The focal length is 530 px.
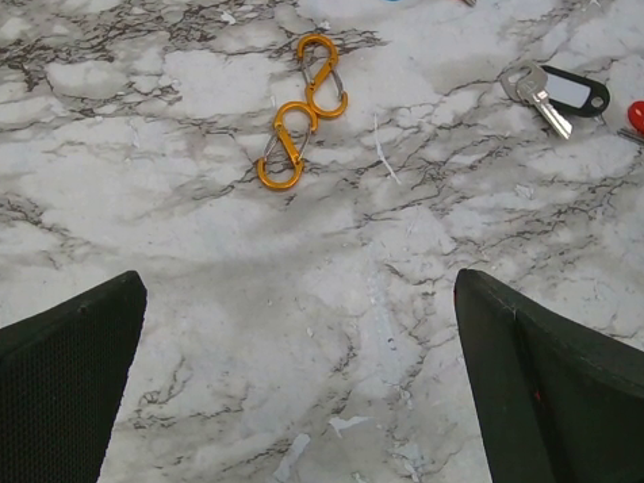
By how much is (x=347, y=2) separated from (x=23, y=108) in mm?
187

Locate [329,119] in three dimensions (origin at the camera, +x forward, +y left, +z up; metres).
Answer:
(0.285, -0.004, 0.066)

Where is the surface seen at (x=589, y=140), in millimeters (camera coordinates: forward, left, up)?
(308, -158, 60)

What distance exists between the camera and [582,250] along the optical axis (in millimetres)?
289

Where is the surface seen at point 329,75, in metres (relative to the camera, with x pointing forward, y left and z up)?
(0.293, -0.004, 0.093)

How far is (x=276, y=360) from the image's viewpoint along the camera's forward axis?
0.251 metres

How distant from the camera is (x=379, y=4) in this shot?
1.020ft

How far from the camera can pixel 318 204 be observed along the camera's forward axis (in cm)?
27.3

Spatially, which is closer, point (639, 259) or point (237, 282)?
point (237, 282)

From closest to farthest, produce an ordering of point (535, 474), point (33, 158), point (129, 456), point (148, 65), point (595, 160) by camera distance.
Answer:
point (535, 474) < point (129, 456) < point (33, 158) < point (148, 65) < point (595, 160)

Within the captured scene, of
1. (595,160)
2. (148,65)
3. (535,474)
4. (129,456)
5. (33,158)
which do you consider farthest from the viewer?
(595,160)

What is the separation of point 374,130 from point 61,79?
0.544 ft

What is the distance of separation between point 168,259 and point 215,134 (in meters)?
0.069

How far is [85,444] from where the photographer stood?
11.3cm

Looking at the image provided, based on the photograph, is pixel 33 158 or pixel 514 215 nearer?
pixel 33 158

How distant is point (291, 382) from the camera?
24.9 centimetres

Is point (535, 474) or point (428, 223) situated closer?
point (535, 474)

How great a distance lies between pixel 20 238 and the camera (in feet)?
0.810

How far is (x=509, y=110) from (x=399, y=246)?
11.0 cm

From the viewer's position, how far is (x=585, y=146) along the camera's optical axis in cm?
30.7

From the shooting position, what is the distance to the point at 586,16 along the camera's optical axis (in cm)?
33.3

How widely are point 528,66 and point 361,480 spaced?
0.249 m

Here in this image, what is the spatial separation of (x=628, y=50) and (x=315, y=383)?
11.28 inches
